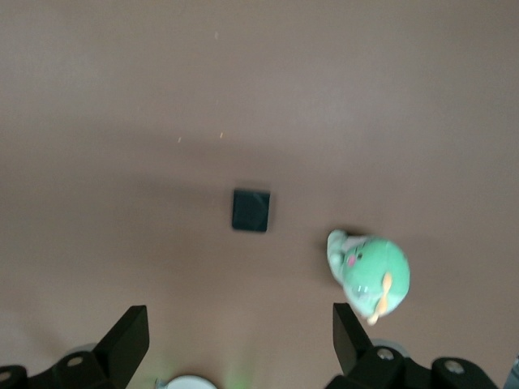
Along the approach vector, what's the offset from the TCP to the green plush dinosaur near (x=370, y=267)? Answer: 29.8cm
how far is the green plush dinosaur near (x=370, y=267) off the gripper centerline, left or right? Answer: Right: 17.7cm
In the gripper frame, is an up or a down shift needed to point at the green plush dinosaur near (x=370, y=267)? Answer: Down
